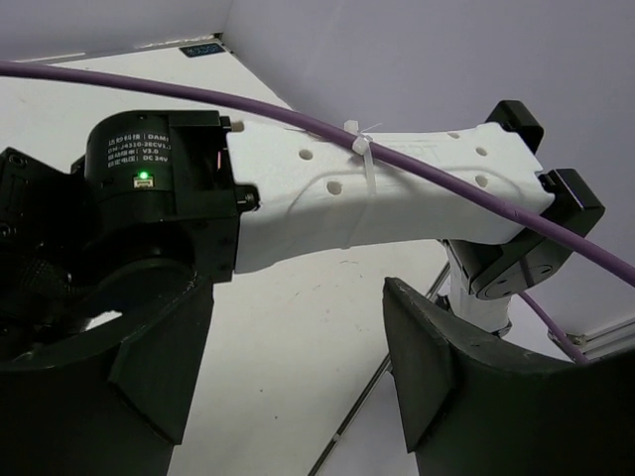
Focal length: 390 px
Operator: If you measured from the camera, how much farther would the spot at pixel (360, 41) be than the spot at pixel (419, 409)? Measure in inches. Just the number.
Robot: 25.7
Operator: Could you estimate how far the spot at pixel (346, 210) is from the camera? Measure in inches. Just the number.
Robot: 7.6
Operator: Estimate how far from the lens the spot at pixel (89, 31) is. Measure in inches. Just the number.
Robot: 26.3
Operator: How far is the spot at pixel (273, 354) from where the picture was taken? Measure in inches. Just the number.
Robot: 19.6
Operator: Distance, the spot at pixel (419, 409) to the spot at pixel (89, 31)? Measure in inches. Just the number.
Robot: 31.9
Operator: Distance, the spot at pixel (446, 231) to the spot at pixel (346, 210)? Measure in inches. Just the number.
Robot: 3.1
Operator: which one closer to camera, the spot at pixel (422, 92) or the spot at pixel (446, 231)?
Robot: spot at pixel (446, 231)
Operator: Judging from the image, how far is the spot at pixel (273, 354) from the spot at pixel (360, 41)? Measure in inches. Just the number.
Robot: 24.0
